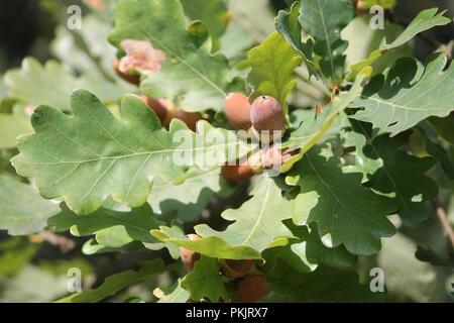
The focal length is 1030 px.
| the green oak leaf at (113, 152) span across | 5.2 cm |
| approx. length of the green oak leaf at (113, 152) | 10.9 cm |
| the acorn at (238, 110) width, estimated | 1.2 cm |
| the green oak leaf at (113, 152) camera depth | 48.9 cm |
